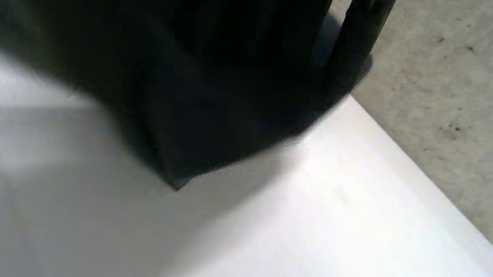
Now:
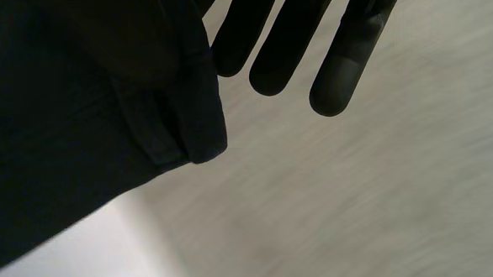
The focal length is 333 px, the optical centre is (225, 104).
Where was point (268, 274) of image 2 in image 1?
out of view
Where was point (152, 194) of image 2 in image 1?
[425, 147]
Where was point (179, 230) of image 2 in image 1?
[474, 188]
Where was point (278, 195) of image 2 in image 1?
out of view
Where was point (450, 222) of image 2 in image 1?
out of view
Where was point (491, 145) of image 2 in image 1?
out of view
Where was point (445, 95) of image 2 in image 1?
out of view
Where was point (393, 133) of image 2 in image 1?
out of view
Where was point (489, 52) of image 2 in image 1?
out of view
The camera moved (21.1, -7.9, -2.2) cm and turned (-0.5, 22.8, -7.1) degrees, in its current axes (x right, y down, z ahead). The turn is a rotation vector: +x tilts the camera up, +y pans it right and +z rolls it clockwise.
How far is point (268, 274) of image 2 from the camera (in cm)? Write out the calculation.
Match in image 1: out of view, so can't triangulate
Estimated depth ~ 54.5 cm
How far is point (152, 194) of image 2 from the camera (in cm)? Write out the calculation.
Match in image 1: (425, 147)
Lens distortion: small
With the camera's turn undone = (425, 147) rotated by (0.5, -22.8, 7.1) degrees = (268, 152)
Disparity in x = 268 - 152 = 116 px
Pixels from centre = 268 - 225 = 43 px
Depth = (focal length * move right - pixels from centre * move ahead) / disparity = (333 * 21.1 - 43 * (-2.2)) / 116 = (7026.3 - (-94.6)) / 116 = 7120.9 / 116 = 61.4 cm
